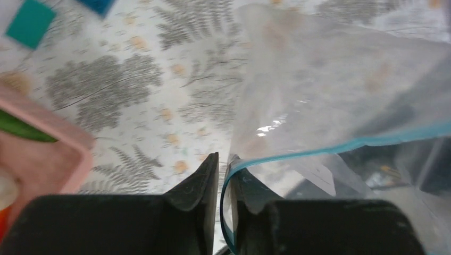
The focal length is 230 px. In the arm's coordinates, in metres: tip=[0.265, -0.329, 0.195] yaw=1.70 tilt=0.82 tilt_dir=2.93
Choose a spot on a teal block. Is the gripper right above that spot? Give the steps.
Teal block: at (35, 16)
Going straight down, the gripper lands at: (180, 129)
Offset right in the picture ~ -0.152 m
Offset up in the picture ~ 0.127 m
Picture right, in the arm's axes = (cos(yaw), sin(yaw)) = (cos(1.70), sin(1.70)) = (-0.129, 0.992)
Picture up, in the arm's axes = (-sin(yaw), cos(yaw)) = (-0.992, -0.129)
Move = offset right * picture right + offset up * picture up = -0.152 * (-0.129, 0.992) + 0.127 * (-0.992, -0.129) = (-0.106, -0.167) m
New position = tip + move = (0.265, -0.329) + (-0.106, -0.167) = (0.159, -0.496) m
Length of the move = sqrt((-0.106)**2 + (-0.167)**2) = 0.198 m
Lined up (within 0.02 m)? 0.198 >= 0.02, so no
